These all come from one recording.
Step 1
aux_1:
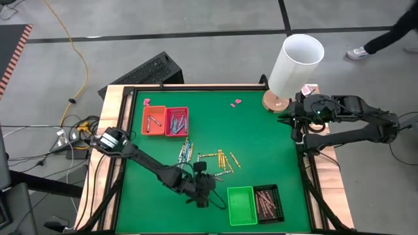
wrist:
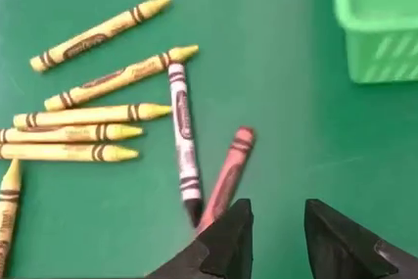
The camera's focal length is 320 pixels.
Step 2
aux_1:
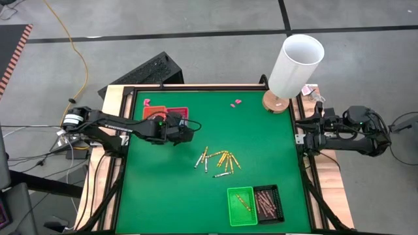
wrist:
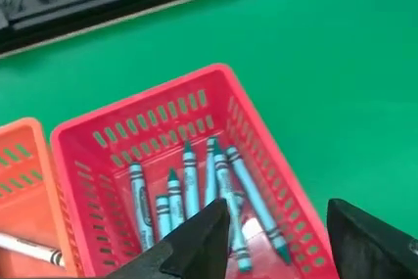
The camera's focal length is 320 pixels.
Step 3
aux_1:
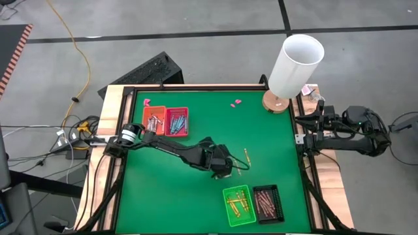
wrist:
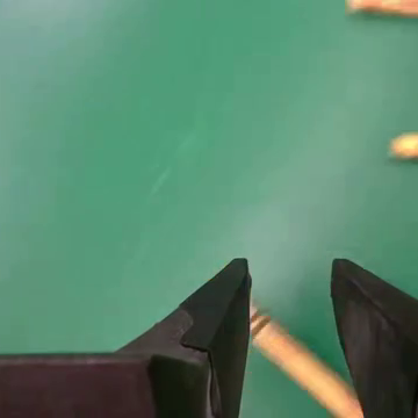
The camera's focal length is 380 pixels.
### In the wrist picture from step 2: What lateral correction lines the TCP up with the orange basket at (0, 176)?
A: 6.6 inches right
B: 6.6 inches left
B

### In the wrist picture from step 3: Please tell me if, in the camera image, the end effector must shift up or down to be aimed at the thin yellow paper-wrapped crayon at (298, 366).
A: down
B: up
A

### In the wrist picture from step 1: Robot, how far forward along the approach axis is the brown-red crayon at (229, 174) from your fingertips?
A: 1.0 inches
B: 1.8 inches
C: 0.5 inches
B

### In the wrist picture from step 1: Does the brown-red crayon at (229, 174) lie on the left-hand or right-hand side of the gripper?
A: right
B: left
B

